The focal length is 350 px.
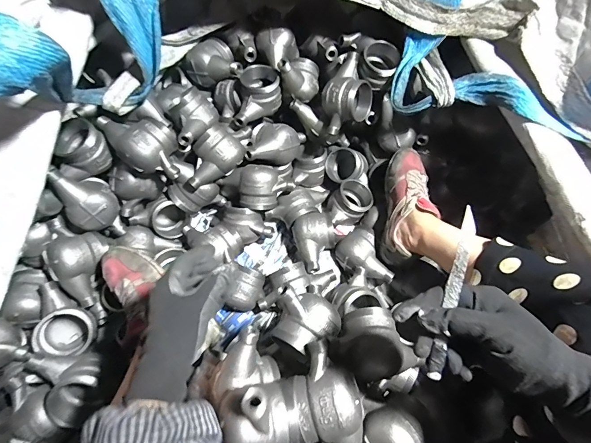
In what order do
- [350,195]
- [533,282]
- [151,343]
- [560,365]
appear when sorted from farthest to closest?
[350,195], [533,282], [151,343], [560,365]

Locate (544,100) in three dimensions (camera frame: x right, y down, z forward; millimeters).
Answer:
(409, -198, 555)

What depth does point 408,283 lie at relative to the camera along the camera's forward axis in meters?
0.676

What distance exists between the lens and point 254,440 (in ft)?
1.242

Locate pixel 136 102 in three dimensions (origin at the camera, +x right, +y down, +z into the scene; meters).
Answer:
(-0.283, -0.214, 0.638)

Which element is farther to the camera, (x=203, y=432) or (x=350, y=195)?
(x=350, y=195)

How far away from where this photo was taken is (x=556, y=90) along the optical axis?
553mm

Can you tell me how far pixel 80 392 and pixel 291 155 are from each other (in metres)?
0.562

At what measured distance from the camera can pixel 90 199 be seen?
63.2cm

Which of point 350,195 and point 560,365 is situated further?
point 350,195

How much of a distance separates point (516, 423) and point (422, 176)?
433 mm

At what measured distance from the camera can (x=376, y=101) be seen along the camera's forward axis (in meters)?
0.717

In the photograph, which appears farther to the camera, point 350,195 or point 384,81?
point 350,195

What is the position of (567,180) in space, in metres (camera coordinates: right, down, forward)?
(0.385, -0.058, 0.477)

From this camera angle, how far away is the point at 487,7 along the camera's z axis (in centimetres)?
59.5

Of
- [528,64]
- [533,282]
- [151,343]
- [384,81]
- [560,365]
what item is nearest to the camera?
[560,365]

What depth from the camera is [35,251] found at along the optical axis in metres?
0.627

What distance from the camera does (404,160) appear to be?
0.687 m

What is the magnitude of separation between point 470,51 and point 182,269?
61.2cm

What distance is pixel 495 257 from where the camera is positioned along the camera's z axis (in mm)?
484

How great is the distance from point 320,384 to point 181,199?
18.29 inches

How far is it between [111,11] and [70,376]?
0.546 metres

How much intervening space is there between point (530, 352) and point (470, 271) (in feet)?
0.819
